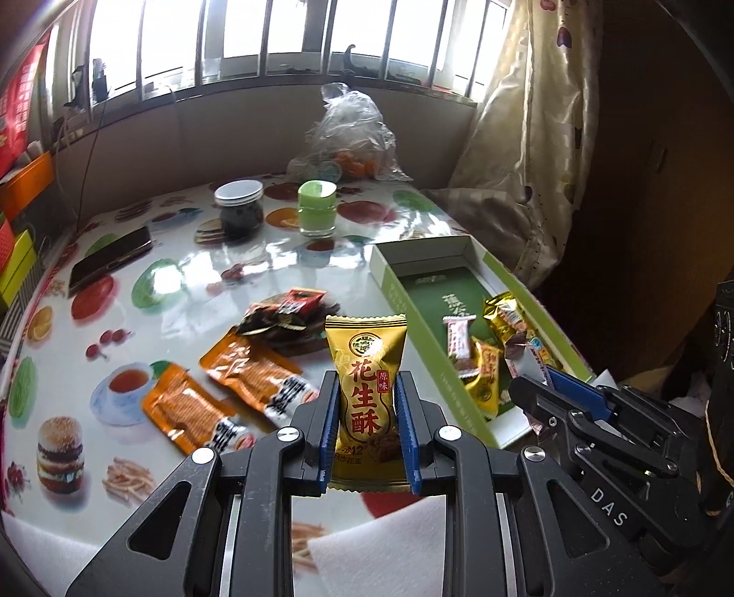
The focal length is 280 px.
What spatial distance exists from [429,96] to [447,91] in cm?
11.5

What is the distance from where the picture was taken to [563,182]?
520 millimetres

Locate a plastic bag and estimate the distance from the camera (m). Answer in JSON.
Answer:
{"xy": [353, 134], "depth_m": 0.447}

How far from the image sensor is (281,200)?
17.61 inches

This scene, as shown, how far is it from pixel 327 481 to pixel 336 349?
6.1cm

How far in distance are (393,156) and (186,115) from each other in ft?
1.481

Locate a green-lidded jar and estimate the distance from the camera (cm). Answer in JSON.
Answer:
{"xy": [316, 206], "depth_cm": 34.6}

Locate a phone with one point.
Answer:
[110,261]

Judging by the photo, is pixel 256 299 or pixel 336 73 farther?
pixel 336 73

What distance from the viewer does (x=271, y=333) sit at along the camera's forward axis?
0.839 ft

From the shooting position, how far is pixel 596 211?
597 mm

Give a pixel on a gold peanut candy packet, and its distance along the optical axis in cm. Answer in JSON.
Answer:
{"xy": [366, 366], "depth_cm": 11.5}

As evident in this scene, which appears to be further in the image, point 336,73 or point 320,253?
point 336,73

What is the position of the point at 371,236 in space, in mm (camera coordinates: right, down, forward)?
(10, -101, 390)

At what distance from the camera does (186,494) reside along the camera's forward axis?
0.170 feet

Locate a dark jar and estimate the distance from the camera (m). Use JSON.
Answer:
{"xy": [239, 206], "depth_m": 0.339}

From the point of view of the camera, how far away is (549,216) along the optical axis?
0.566 metres

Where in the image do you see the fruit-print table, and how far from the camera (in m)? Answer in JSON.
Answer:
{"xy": [137, 294], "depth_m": 0.264}

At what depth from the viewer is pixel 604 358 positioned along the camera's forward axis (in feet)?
2.239

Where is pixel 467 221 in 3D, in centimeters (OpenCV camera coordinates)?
(26.1, -22.0, 65.8)

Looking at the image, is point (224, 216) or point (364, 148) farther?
point (364, 148)

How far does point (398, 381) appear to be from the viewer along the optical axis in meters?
0.111

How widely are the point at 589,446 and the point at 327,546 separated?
0.165 metres
